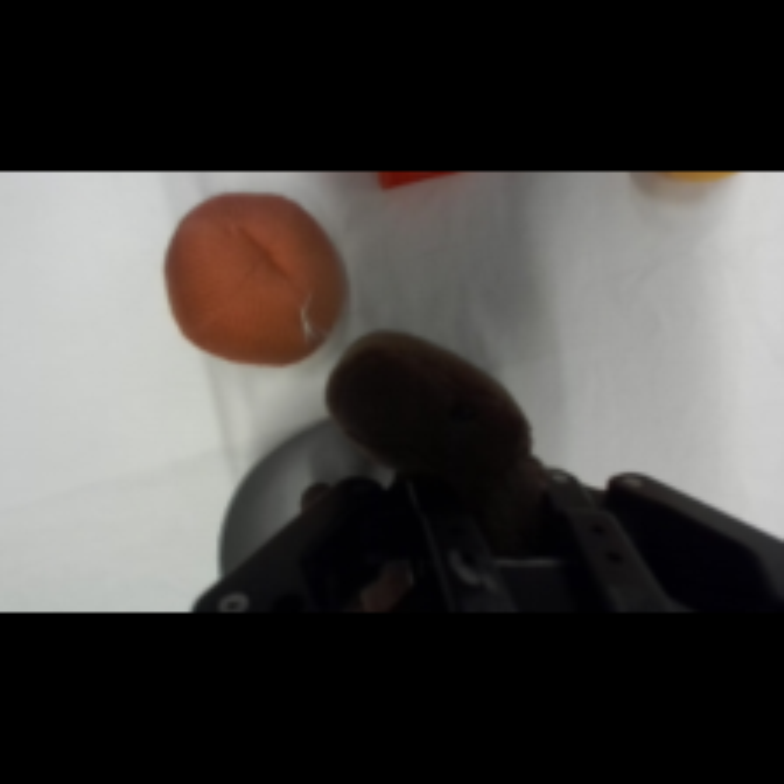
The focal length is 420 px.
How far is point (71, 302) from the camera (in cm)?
27.0
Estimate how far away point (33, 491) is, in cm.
29.6
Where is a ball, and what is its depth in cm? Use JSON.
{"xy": [253, 278], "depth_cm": 19.5}
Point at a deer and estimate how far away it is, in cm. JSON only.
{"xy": [428, 411], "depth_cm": 12.5}
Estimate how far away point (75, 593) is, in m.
0.310
